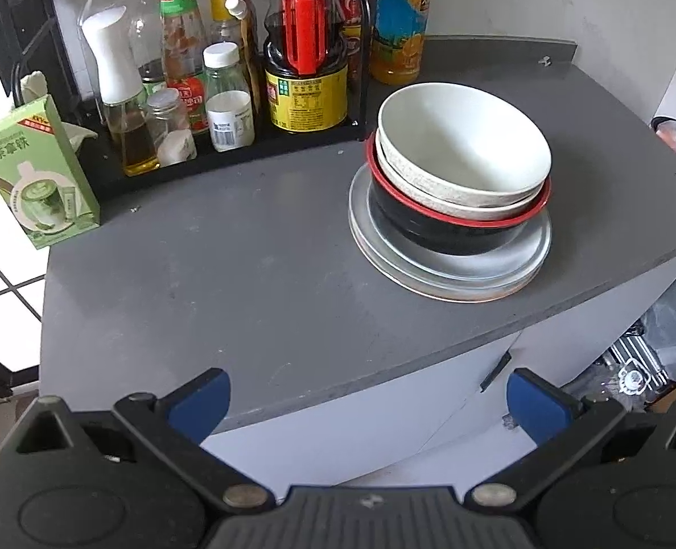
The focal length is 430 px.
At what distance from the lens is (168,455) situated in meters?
0.070

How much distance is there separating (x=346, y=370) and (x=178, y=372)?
0.141m

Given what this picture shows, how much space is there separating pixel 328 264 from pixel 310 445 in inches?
8.60

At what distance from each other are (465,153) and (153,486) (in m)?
0.404

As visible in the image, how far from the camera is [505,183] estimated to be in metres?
0.374

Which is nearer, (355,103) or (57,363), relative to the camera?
(57,363)

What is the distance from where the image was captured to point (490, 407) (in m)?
0.749

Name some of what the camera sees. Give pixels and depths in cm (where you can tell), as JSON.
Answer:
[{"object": "plates", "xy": [448, 272], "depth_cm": 35.1}, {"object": "white bowl", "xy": [465, 142], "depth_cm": 39.3}, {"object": "grey countertop", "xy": [272, 278], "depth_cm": 39.1}, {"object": "orange drink bottle", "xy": [399, 0], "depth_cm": 50.0}, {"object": "speckled bowl", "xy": [433, 189], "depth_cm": 30.4}, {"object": "black wire rack", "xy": [365, 33]}]

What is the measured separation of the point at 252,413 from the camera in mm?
319

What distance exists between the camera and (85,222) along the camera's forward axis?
417 millimetres

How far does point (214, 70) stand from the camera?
1.366 feet

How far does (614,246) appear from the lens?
42.4 cm

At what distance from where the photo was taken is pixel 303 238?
1.380ft

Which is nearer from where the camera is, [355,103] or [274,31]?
[274,31]

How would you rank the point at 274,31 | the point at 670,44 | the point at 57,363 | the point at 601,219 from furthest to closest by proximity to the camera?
the point at 670,44, the point at 601,219, the point at 274,31, the point at 57,363

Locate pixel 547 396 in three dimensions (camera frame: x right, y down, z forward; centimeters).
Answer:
(5.7, 3.3, 10.2)

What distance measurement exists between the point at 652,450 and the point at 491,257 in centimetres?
30.9

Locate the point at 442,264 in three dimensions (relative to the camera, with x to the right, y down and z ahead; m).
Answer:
(0.090, -0.008, 0.355)
